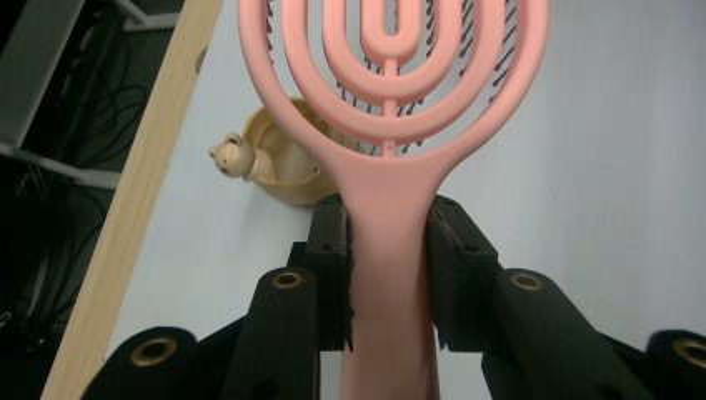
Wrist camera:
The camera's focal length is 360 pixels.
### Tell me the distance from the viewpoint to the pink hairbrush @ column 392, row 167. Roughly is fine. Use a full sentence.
The range from the camera to the pink hairbrush @ column 392, row 167 is 0.08 m.

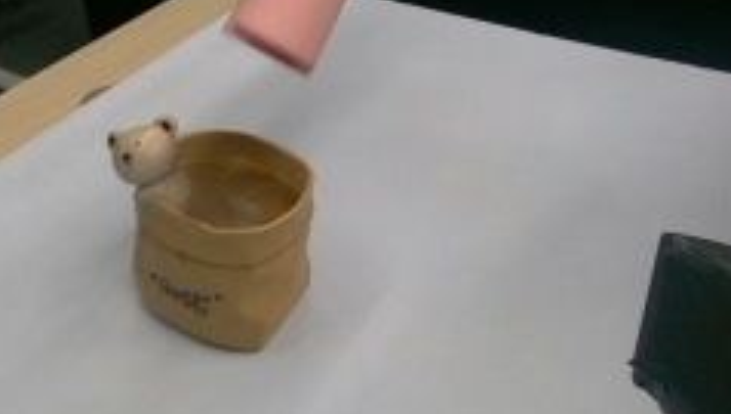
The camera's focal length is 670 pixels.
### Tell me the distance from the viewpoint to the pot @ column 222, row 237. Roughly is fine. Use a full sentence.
The range from the camera to the pot @ column 222, row 237 is 0.26 m.

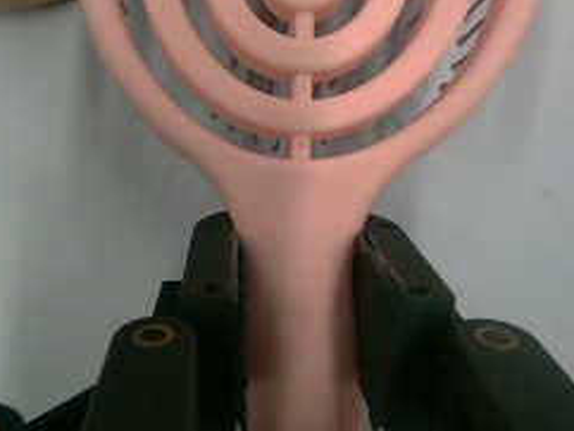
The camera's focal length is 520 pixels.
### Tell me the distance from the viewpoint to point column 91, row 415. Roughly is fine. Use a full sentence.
The range from the camera to point column 91, row 415 is 0.05 m.

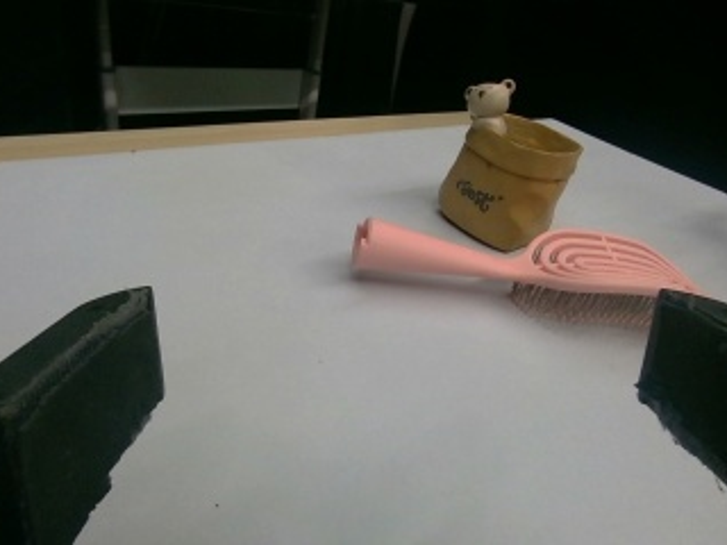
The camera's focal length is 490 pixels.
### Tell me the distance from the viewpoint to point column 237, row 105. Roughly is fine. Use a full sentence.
The range from the camera to point column 237, row 105 is 1.84 m.

